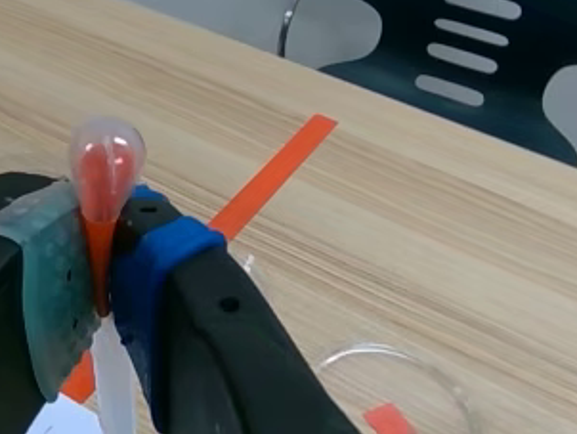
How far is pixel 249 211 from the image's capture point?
0.498 meters

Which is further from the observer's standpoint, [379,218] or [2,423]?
[379,218]

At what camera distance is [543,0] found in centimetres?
107.5

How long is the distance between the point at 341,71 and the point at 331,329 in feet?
2.770

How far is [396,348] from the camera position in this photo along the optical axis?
433 millimetres

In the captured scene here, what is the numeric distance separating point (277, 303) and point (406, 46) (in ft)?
2.831

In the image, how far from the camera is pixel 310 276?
46.3 cm

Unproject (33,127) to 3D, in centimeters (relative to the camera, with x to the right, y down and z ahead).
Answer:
(-18.5, -6.5, 52.3)

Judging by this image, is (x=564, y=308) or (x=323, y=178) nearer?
(x=564, y=308)

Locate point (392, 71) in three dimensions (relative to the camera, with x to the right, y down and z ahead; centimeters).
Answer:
(16.4, -23.4, 123.6)

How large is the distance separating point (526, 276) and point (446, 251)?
1.99 inches

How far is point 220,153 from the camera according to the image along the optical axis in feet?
1.767

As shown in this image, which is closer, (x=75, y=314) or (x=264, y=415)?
(x=264, y=415)

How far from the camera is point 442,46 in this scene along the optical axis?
1217 mm

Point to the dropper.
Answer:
(111, 396)

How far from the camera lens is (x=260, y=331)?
0.273 feet

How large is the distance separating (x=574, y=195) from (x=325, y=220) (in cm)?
19.3

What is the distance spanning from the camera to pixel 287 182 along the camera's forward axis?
1.733 feet
